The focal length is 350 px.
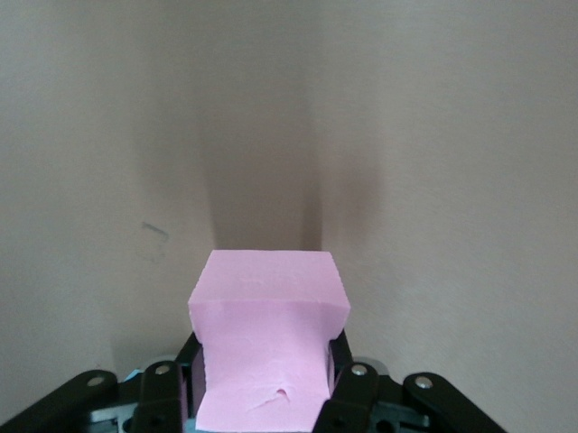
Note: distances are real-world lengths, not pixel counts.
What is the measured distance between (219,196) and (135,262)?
7.8 centimetres

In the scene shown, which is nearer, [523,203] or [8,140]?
[523,203]

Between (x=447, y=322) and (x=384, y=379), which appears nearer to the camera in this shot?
(x=384, y=379)

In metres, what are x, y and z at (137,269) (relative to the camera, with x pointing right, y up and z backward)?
(-0.105, -0.033, -0.238)

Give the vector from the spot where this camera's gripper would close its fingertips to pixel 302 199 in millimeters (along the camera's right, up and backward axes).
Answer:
(17, 75, -46)

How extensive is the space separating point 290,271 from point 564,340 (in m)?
0.17

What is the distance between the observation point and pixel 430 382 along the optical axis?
0.349ft

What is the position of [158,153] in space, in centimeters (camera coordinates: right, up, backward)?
(-8.4, 4.2, -22.1)

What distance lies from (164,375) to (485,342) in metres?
0.18

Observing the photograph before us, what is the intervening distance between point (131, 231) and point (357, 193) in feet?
0.49

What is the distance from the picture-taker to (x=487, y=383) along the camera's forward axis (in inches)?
8.31

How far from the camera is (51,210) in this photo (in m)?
0.24

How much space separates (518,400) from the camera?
21.0cm

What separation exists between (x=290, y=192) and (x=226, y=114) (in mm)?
61

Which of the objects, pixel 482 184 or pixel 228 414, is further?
pixel 482 184

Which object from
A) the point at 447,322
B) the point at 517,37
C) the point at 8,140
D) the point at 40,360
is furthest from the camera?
the point at 40,360

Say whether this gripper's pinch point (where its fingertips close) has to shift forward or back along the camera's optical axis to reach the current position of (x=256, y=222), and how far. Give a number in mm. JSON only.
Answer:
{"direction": "forward", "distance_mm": 54}

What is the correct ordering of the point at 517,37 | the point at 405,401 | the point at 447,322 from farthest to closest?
the point at 447,322
the point at 517,37
the point at 405,401

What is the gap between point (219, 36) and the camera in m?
0.20

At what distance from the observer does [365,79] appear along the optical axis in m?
0.19

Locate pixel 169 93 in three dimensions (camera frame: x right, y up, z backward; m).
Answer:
(-0.075, 0.078, -0.212)

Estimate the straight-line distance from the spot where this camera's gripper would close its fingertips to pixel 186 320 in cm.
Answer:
9.6

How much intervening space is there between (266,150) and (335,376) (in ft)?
0.43

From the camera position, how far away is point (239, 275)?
0.15m

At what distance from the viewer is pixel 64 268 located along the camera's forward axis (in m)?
0.25

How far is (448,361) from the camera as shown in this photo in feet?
0.70

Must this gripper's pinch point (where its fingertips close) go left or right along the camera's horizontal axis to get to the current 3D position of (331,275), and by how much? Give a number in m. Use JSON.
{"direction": "right", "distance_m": 0.028}
